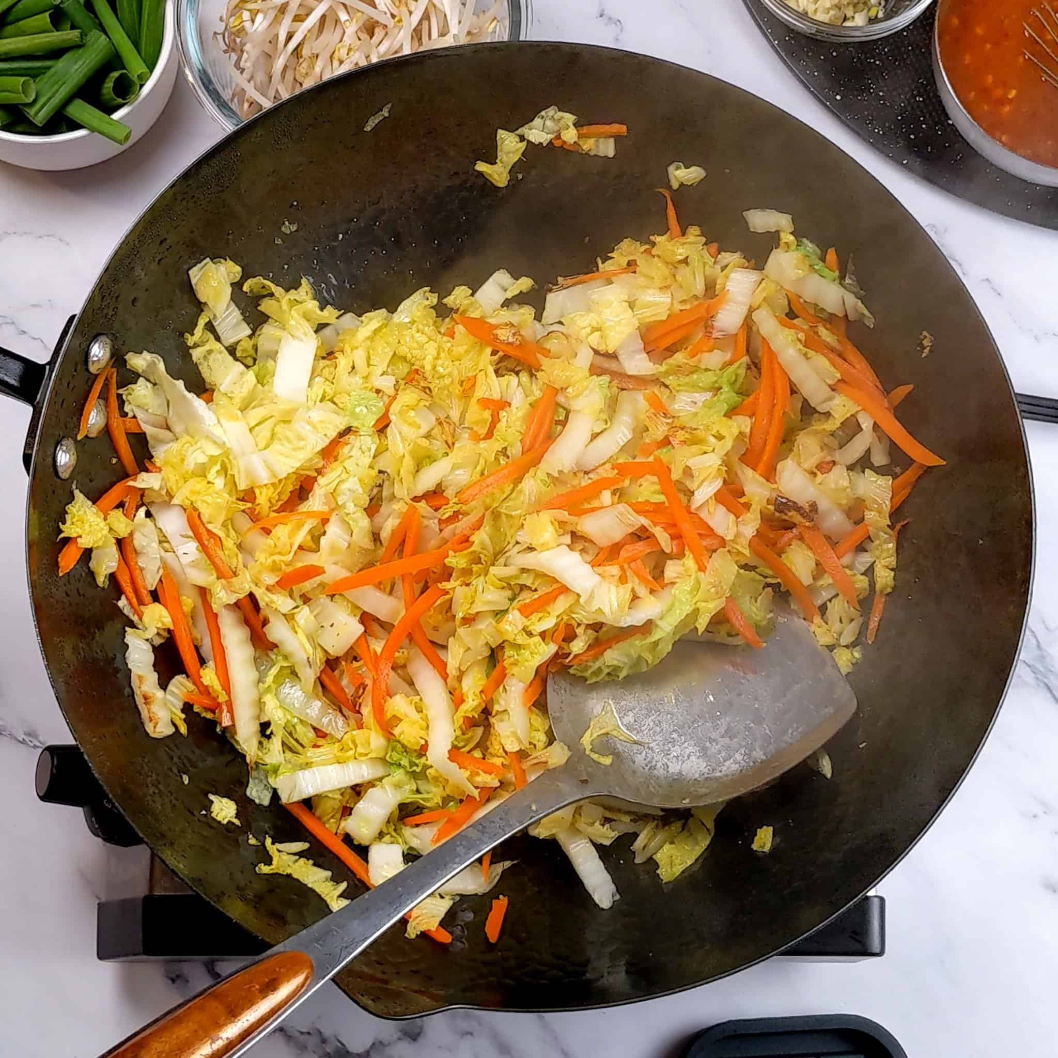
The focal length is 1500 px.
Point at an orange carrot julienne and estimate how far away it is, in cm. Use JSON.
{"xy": [349, 857], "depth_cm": 55.7}
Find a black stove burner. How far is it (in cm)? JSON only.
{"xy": [220, 936], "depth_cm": 56.0}
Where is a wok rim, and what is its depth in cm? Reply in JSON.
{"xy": [743, 92], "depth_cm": 55.2}
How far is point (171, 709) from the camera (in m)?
0.547
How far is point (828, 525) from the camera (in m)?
0.574
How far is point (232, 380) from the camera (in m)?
0.576
